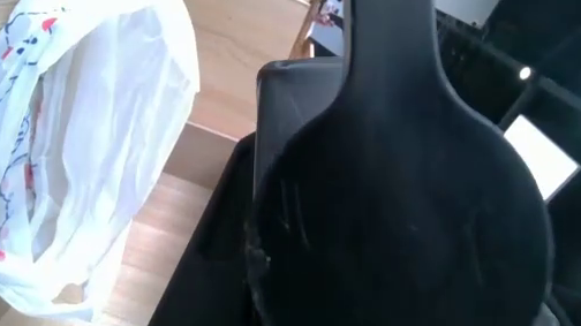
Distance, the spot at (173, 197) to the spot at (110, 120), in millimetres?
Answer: 394 millimetres
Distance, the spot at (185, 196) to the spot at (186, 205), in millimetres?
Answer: 32 millimetres
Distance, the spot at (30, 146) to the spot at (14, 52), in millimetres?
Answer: 155 millimetres
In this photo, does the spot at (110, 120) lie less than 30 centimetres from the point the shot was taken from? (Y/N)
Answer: N
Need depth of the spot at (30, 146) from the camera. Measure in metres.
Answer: 0.405 metres
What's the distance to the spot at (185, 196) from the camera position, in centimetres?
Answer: 82.7 centimetres
